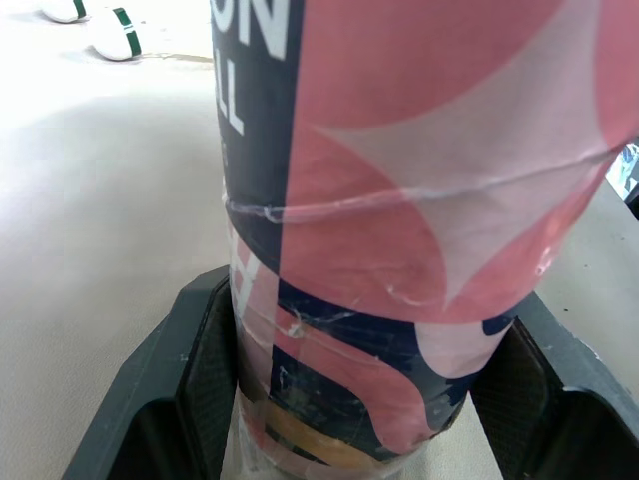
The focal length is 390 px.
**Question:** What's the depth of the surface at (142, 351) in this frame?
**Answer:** The range from the camera to the surface at (142, 351) is 2.5 inches.

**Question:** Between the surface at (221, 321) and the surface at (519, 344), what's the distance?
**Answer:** The distance of the surface at (221, 321) from the surface at (519, 344) is about 2.0 inches.

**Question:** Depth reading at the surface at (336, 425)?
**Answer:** Relative to the camera, the surface at (336, 425) sits at a depth of 2.6 inches.

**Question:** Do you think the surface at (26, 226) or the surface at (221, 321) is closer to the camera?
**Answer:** Checking the surface at (26, 226) against the surface at (221, 321), the one with less depth is the surface at (221, 321).

